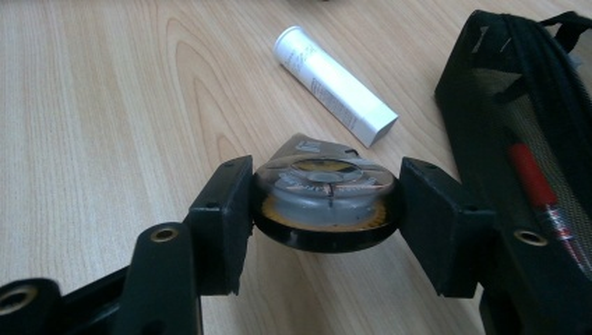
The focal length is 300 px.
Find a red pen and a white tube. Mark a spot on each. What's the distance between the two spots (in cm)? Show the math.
Red pen: pixel (534, 179), depth ~ 16.8 cm
White tube: pixel (335, 84), depth ~ 17.9 cm
Offset across the image ~ 12.3 cm
Depth offset = 17.9 - 16.8 = 1.1 cm
Straight-line distance = sqrt(offset across the image**2 + depth offset**2) = sqrt(12.3**2 + 1.1**2) = 12.3 cm
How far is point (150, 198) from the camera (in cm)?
15.6
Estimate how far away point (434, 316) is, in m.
0.138
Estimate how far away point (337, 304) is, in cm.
13.7
